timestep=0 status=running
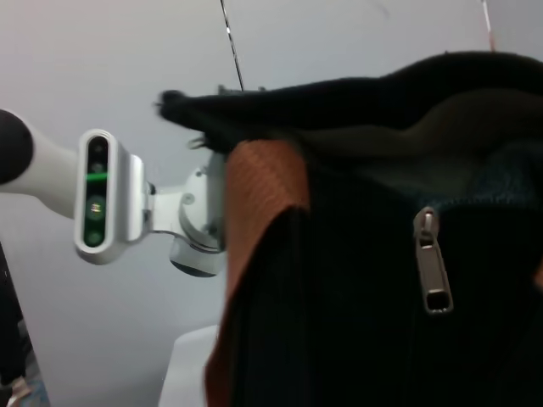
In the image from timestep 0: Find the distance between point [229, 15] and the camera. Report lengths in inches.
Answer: 28.8
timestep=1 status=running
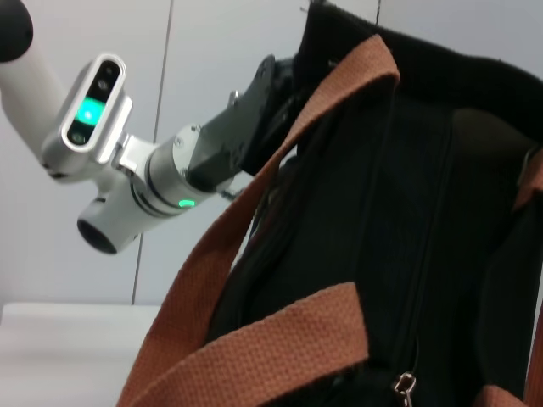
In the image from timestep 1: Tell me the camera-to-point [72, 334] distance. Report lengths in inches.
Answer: 28.9
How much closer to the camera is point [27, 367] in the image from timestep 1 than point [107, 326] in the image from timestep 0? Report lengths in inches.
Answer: 5.6
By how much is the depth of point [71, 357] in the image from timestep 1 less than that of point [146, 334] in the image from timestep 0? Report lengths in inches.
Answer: 4.3
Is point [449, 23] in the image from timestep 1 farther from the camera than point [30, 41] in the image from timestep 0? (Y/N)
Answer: Y
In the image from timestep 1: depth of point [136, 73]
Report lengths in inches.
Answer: 31.1
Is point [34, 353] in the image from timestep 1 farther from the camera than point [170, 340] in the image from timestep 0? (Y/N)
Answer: N
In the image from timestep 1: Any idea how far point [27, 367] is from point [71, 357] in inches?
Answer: 2.2
